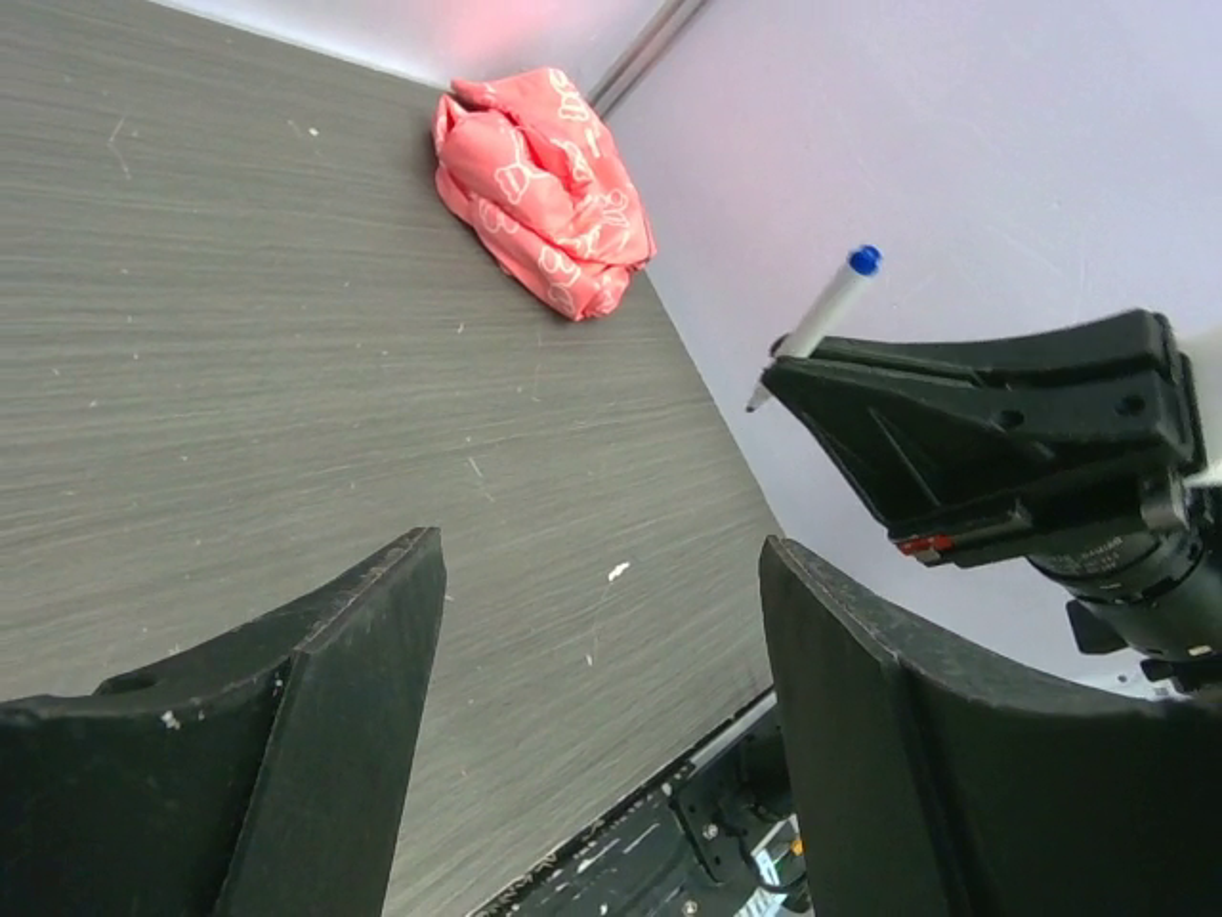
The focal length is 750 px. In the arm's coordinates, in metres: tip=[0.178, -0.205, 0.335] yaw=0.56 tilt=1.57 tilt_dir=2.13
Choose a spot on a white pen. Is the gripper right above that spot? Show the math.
White pen: pixel (850, 281)
Going straight down, the gripper lands at: (149, 836)
Offset right in the image ~ 0.066 m
Offset up in the image ~ 0.106 m
Image right, in the arm's axes = (cos(yaw), sin(yaw)) = (cos(0.56), sin(0.56)) = (0.847, 0.531)
Image up, in the arm's axes = (-sin(yaw), cos(yaw)) = (-0.531, 0.847)
Move = offset right * image right + offset up * image up = 0.066 * (0.847, 0.531) + 0.106 * (-0.531, 0.847) = (0.000, 0.125) m
Goal = tip + move = (0.178, -0.205) + (0.000, 0.125) = (0.178, -0.080) m
Length of the move = sqrt(0.000**2 + 0.125**2) = 0.125 m
Lined up (within 0.02 m)? 0.125 >= 0.02, so no
